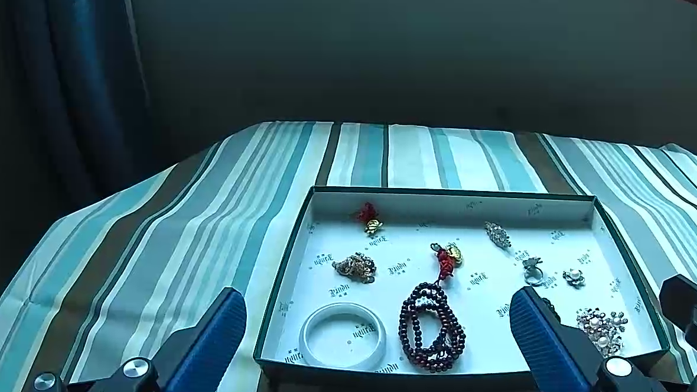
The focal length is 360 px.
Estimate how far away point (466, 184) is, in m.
0.452
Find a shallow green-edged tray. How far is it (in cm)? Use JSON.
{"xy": [268, 349], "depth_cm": 25.0}
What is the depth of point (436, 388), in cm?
23.2
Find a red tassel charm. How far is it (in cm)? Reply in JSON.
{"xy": [447, 258], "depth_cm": 33.4}
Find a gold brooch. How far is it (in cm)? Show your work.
Pixel: (355, 268)
Opposite edges: (335, 261), (375, 271)
Size in the image = sqrt((375 - 335)**2 + (271 - 261)**2) = 41 px
Real size ~ 3.9 cm
Depth = focal length * real size / size in the image = 360 * 3.9 / 41 = 34.2 cm
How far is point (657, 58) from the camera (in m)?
0.692
